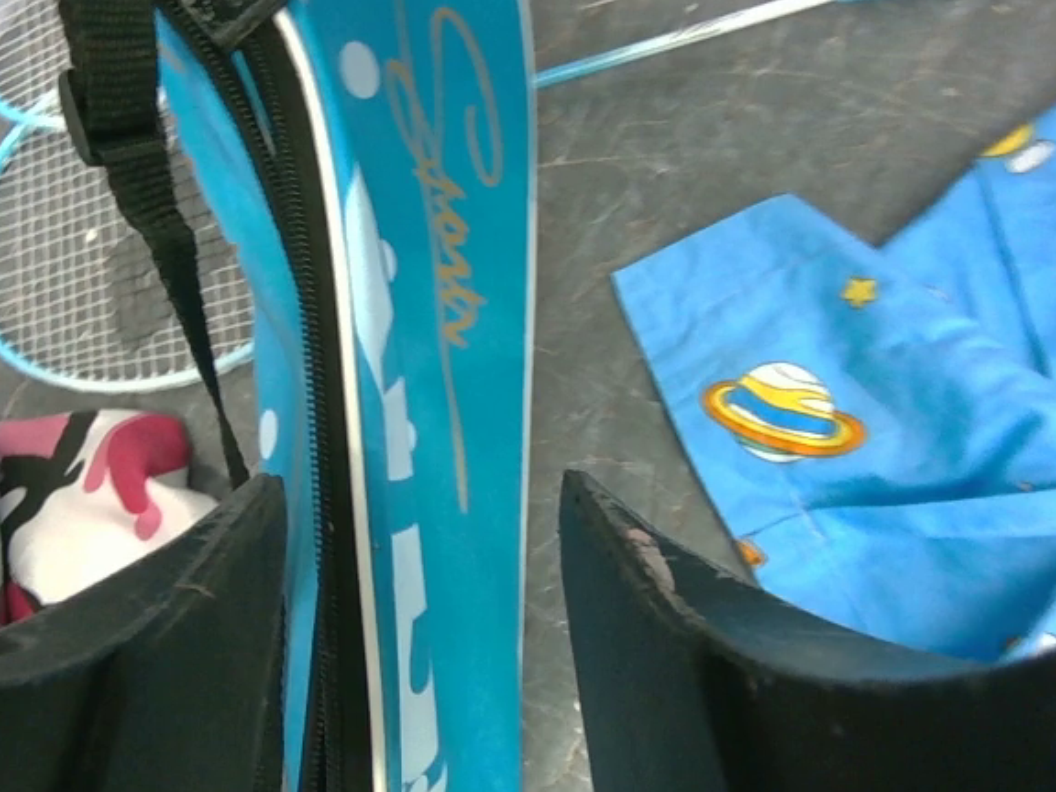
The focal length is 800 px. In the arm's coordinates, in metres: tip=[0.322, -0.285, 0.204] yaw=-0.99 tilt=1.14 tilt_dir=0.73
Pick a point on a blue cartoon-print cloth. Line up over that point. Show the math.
Blue cartoon-print cloth: pixel (897, 384)
Where the gripper would land: (569, 537)
Error right in the image ≈ 0.122 m
Error up in the image ≈ 0.051 m
Image right, in the arm's axes = (cos(yaw), sin(yaw)) = (cos(-0.99), sin(-0.99)) = (0.549, -0.836)
Image up, in the arm's axes = (-sin(yaw), cos(yaw)) = (0.836, 0.549)
Move = error right × image right + error up × image up = 0.122 × (0.549, -0.836) + 0.051 × (0.836, 0.549) = (0.110, -0.074) m
Goal = tip + move = (0.322, -0.285) + (0.110, -0.074) = (0.432, -0.359) m
Distance to move = √(0.110² + (-0.074)²) = 0.133 m
Lined up before moving (within 0.02 m)? 0.133 ≥ 0.02, so no
